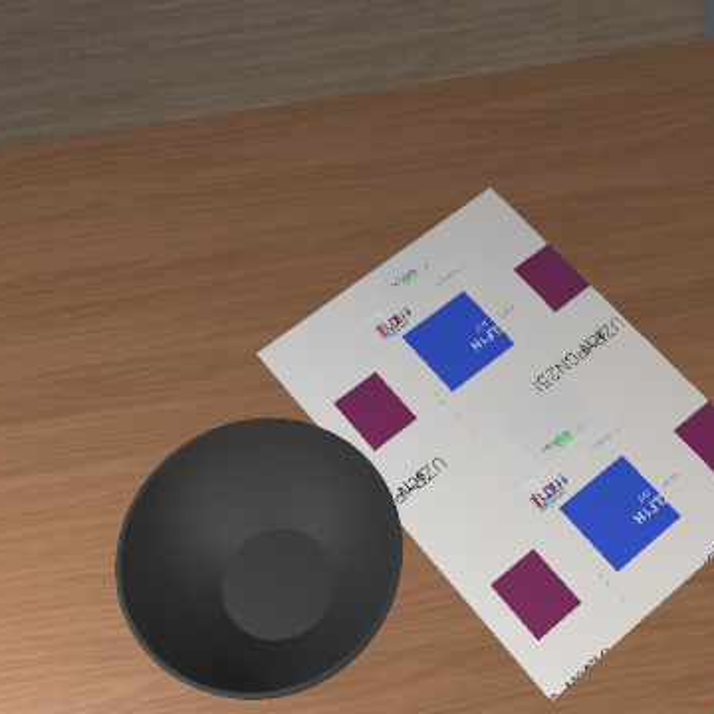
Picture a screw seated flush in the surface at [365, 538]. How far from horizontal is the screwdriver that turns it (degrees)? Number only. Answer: 36
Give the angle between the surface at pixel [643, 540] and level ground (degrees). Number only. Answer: 0
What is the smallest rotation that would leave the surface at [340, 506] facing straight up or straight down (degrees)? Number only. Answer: 53
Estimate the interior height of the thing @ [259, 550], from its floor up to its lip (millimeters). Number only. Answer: 74
